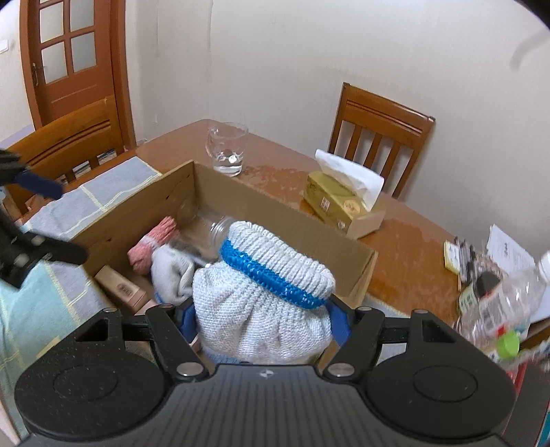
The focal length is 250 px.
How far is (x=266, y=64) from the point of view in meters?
1.010

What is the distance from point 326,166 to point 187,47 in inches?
53.52

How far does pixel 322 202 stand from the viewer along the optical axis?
44.3 cm

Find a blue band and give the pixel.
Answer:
[268, 277]

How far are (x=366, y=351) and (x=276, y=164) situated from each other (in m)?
0.544

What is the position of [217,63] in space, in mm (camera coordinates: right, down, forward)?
(-268, -926, 1138)

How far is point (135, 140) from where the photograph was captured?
1.888 m

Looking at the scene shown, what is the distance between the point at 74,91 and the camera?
1.284m

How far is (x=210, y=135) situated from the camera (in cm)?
48.0

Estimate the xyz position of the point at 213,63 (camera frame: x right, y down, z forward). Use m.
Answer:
(-0.288, -0.936, 1.147)

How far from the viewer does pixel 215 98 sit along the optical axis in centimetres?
129.4

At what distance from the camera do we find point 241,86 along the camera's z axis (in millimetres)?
1160

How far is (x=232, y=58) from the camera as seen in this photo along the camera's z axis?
42.32 inches

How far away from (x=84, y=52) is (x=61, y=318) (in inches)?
80.29

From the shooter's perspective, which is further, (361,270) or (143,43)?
(143,43)

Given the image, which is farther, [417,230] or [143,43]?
[143,43]

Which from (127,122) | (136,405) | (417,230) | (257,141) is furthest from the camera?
(127,122)

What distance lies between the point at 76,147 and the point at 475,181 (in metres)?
1.392
